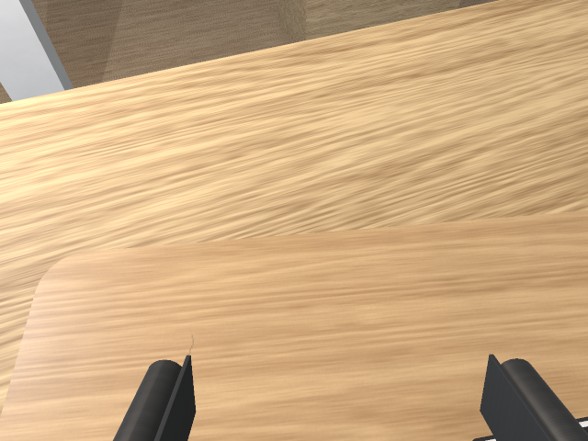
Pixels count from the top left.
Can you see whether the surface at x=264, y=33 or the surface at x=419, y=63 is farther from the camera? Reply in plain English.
Between the surface at x=264, y=33 and the surface at x=419, y=63, the more distant from the lens is the surface at x=264, y=33.
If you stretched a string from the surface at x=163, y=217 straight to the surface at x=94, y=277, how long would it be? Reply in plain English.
The surface at x=163, y=217 and the surface at x=94, y=277 sit about 1.2 in from each other.
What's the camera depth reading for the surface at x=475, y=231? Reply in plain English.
The distance between the lens and the surface at x=475, y=231 is 6.1 in.
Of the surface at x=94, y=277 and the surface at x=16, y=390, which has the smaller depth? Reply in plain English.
Measured from the camera, the closer of the surface at x=94, y=277 and the surface at x=16, y=390 is the surface at x=16, y=390.
